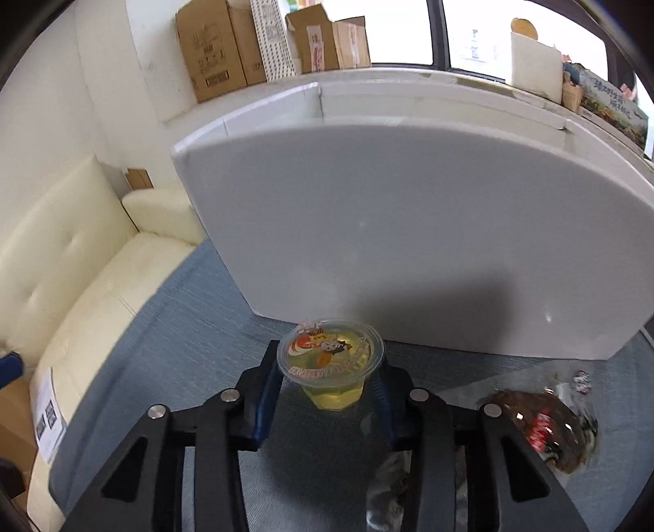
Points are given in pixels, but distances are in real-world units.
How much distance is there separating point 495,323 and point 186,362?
190 millimetres

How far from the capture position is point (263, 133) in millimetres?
67

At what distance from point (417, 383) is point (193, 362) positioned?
144 mm

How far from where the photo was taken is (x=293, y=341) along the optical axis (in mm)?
118

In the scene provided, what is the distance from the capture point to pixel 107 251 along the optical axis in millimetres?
763

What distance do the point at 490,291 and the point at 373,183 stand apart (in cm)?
6.5

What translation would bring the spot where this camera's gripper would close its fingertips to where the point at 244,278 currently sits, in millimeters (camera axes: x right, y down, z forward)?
(-45, -39, 7)

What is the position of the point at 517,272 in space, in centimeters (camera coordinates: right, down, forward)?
(7.4, -0.4, 7.5)

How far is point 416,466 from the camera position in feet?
0.162

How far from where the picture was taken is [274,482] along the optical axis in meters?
0.097

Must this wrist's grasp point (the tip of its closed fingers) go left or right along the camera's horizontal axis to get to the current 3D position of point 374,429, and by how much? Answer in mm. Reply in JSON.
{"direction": "right", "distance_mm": 25}

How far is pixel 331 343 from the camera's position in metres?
0.114

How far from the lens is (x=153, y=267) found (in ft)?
2.186

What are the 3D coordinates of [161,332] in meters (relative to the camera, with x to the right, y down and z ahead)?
(-0.131, 0.041, 0.171)

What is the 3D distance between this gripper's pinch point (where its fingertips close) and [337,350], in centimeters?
2.1

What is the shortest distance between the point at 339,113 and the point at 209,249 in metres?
0.196

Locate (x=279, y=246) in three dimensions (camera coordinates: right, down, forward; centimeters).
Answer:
(-1.9, -1.5, 10.7)

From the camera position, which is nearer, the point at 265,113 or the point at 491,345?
the point at 491,345

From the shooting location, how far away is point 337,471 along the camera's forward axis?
9.8 centimetres

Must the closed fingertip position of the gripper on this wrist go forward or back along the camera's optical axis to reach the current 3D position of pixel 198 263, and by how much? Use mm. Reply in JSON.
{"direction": "forward", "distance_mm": 91}

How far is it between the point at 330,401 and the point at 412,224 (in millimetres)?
84

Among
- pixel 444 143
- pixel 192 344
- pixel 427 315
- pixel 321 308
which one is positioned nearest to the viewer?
pixel 444 143

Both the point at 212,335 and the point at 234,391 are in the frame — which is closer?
the point at 234,391

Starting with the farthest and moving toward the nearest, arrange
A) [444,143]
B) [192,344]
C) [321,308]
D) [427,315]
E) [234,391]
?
[192,344] → [321,308] → [427,315] → [234,391] → [444,143]

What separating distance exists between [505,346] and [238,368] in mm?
160

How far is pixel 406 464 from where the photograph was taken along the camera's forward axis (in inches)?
3.59

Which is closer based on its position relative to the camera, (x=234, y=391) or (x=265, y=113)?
(x=234, y=391)
